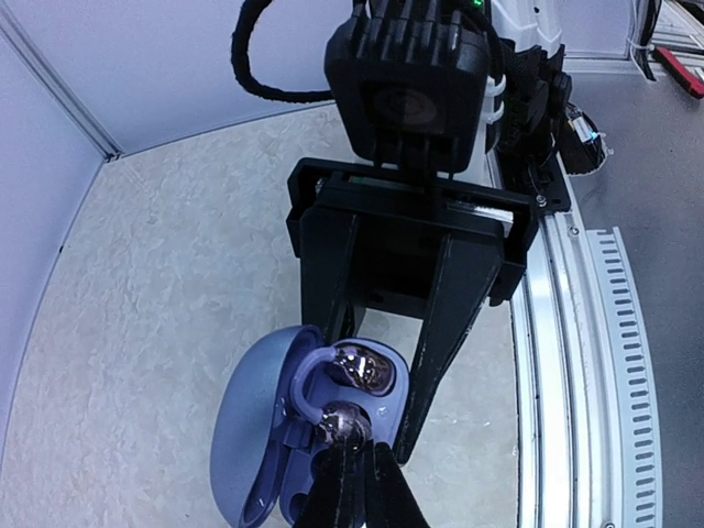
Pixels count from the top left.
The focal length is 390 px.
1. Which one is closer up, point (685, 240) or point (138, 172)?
point (685, 240)
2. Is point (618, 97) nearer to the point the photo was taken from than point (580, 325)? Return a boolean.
false
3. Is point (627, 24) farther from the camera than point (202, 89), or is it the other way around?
point (202, 89)
